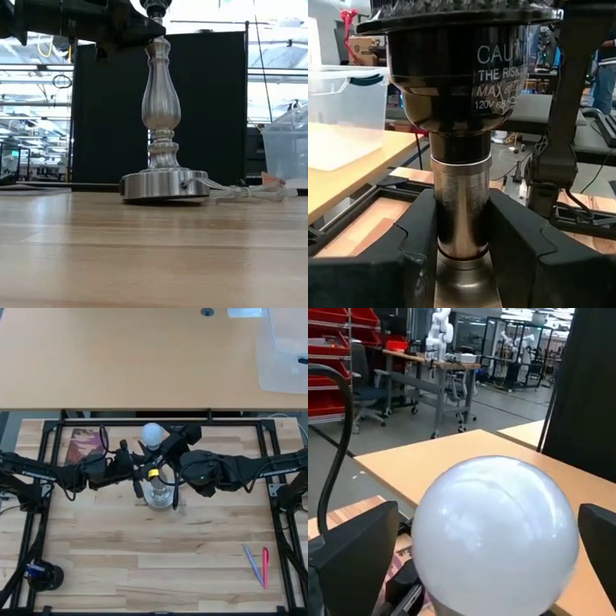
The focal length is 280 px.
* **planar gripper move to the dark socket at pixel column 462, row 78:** 0.004 m left; 0.050 m up.
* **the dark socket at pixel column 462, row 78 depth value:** 0.074 m.
